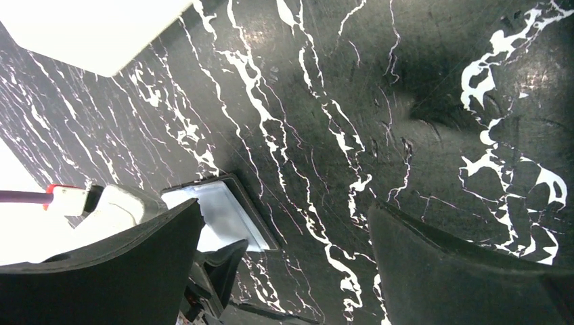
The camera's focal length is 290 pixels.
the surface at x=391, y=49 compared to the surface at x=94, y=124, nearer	The surface at x=391, y=49
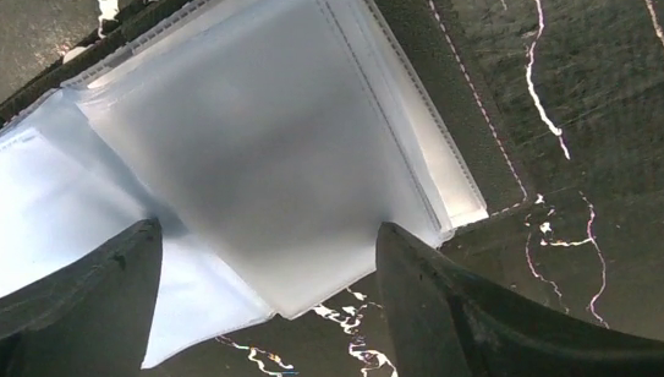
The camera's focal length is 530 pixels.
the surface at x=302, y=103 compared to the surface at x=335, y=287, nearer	The surface at x=302, y=103
